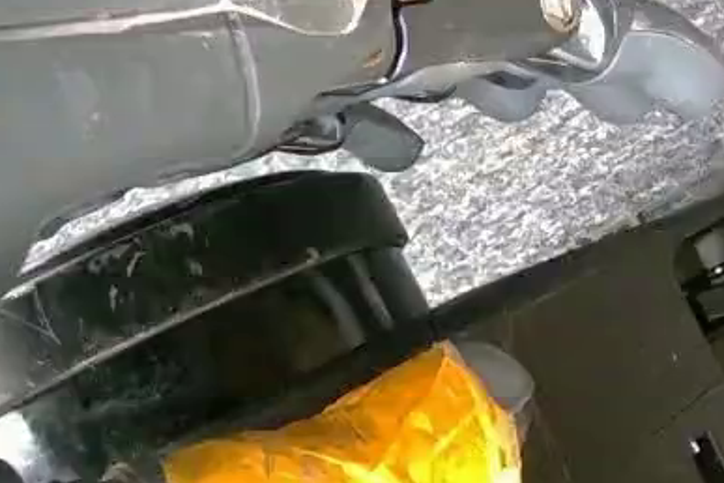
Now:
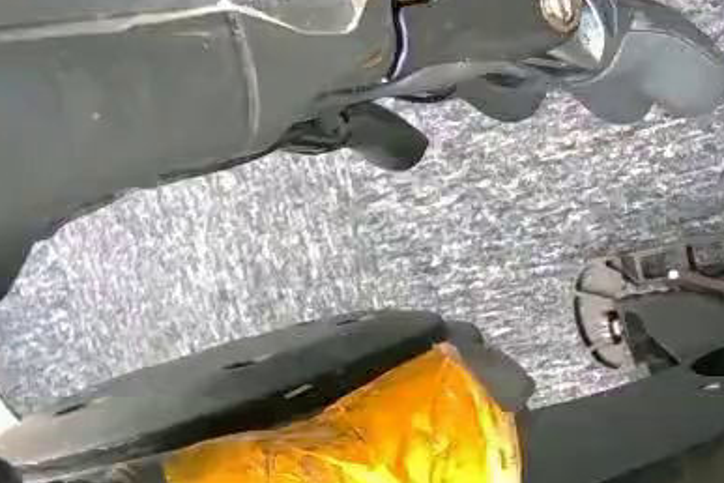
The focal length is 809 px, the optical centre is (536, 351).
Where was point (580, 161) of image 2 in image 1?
[522, 164]
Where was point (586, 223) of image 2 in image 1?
[541, 222]
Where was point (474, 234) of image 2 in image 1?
[438, 260]
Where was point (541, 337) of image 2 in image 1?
hidden
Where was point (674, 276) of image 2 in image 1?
hidden
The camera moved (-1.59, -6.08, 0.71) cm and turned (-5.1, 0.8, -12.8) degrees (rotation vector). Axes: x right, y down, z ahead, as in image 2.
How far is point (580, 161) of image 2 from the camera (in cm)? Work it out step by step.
Same point in image 1: (522, 164)
Lens distortion: small
With the camera's turn undone = (522, 164) rotated by (5.1, -0.8, 12.8) degrees = (561, 87)
Disparity in y = 87 − 161 = -74 px
Pixels from centre = 87 − 351 = -264 px
Depth = (focal length × move down − pixels from centre × move ahead) / disparity = (809 × (-6.08) − (-264) × 0.71) / (-74) = (-4918.72 − (-187.44)) / (-74) = -4731.28 / (-74) = 63.9 cm
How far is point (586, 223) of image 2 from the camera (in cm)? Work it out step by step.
Same point in image 1: (541, 222)
Lens distortion: small
With the camera's turn undone = (541, 222) rotated by (5.1, -0.8, 12.8) degrees = (567, 151)
Disparity in y = 151 − 223 = -72 px
Pixels from centre = 151 − 351 = -200 px
Depth = (focal length × move down − pixels from centre × move ahead) / disparity = (809 × (-6.08) − (-200) × 0.71) / (-72) = (-4918.72 − (-142)) / (-72) = -4776.72 / (-72) = 66.3 cm
